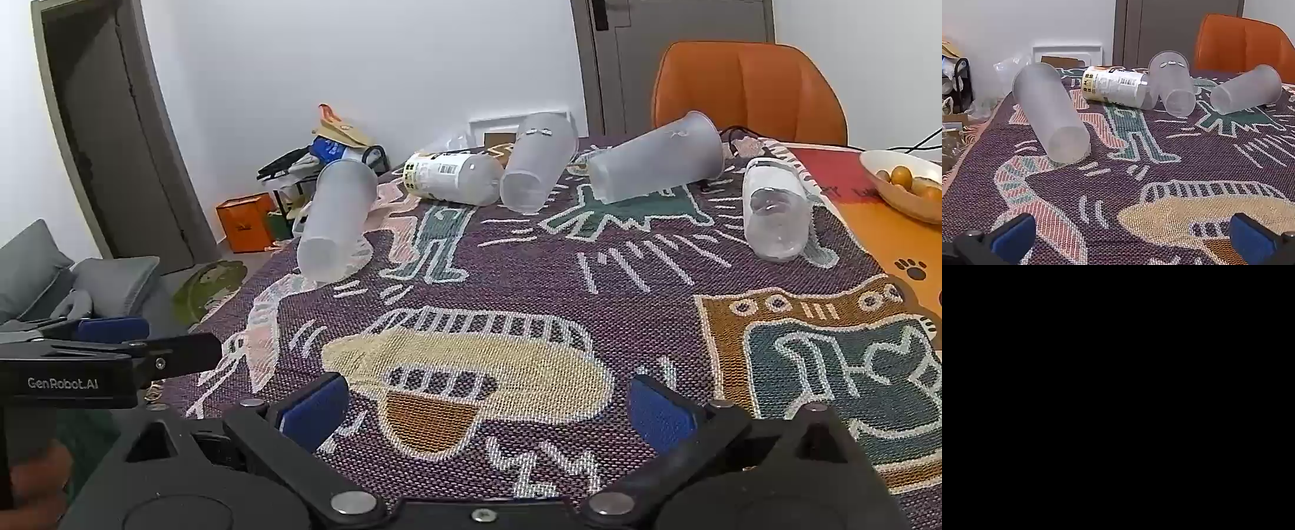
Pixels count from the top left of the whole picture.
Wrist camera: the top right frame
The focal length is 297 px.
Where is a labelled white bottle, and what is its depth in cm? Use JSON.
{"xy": [1114, 86], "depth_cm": 48.2}
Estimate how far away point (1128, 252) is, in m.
0.25
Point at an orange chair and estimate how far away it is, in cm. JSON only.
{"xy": [1248, 49], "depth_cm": 101.5}
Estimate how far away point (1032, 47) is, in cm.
174.7
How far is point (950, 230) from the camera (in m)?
0.24
